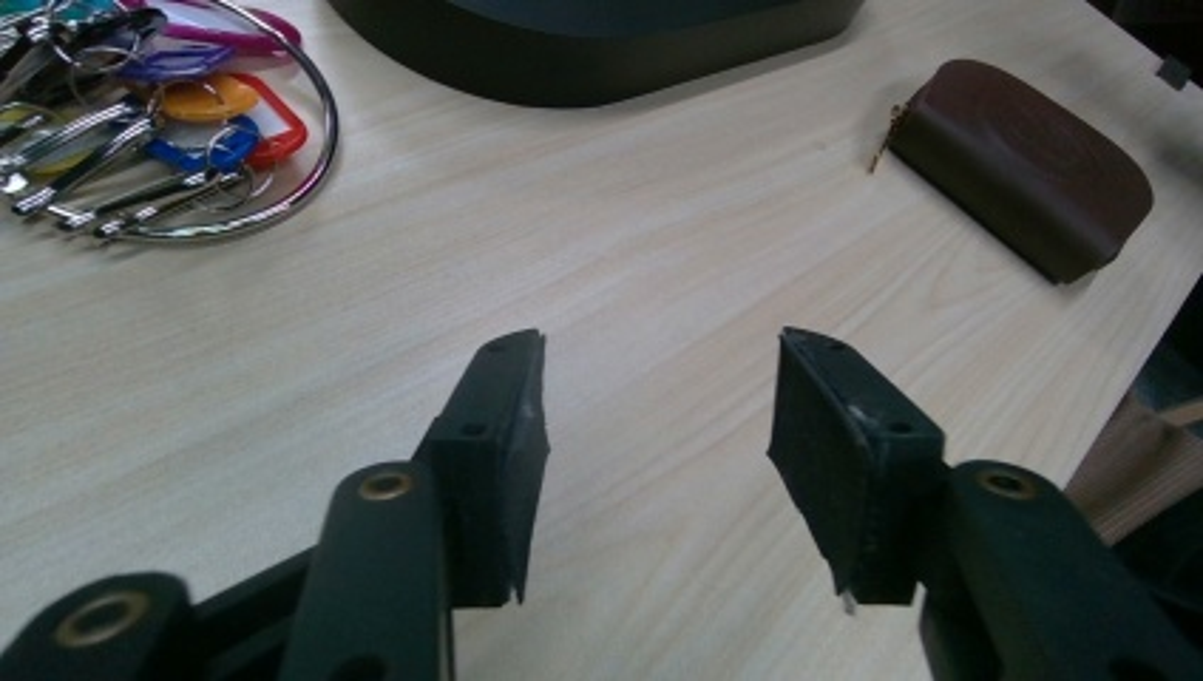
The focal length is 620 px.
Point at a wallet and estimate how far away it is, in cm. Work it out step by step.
Position in the image: (1028, 168)
Edges: (926, 85), (1122, 244)
Span in the image = sqrt((1122 - 926)^2 + (244 - 85)^2) = 252 px
Actual span ≈ 10.2 cm
Depth = focal length * actual span / span in the image = 620 * 10.2 / 252 = 25.1 cm
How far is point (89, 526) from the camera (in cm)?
11.9
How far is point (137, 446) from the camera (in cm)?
12.8
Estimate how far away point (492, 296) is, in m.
0.173
